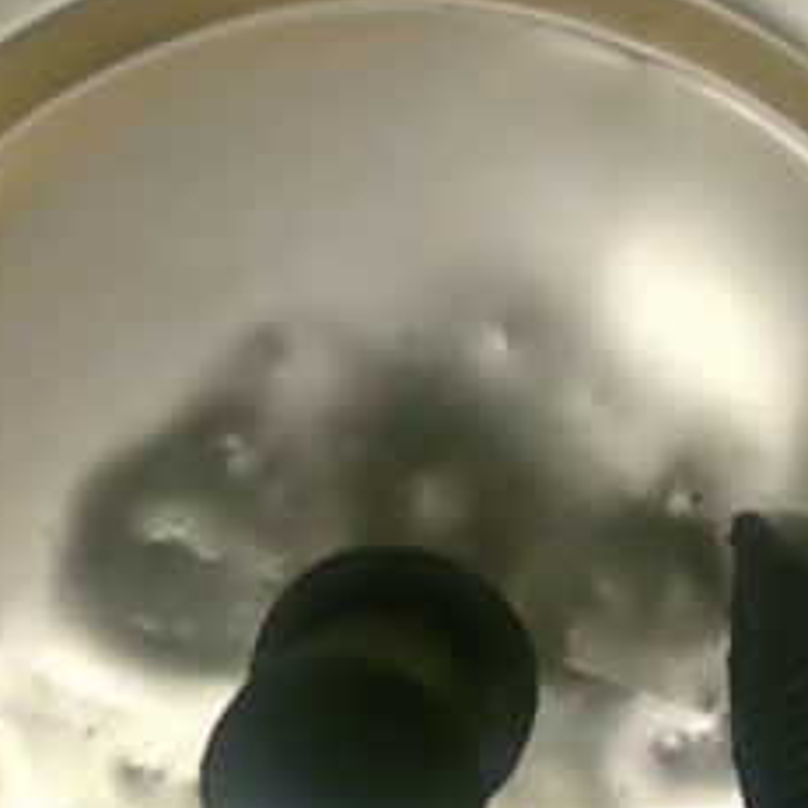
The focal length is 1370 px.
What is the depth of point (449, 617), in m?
0.122
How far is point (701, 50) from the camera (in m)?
0.134
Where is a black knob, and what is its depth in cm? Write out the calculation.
Position in the image: (376, 729)
Opposite edges: (248, 675), (492, 797)
Apparent size = √((492 − 248)² + (797 − 675)²) = 273 px
Physical size ≈ 2.3 cm
Distance = focal length × physical size ÷ apparent size = 1370 × 2.3 ÷ 273 = 11.5 cm
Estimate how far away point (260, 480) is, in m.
0.134
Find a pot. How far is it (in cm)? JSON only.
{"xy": [760, 320], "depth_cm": 13.4}
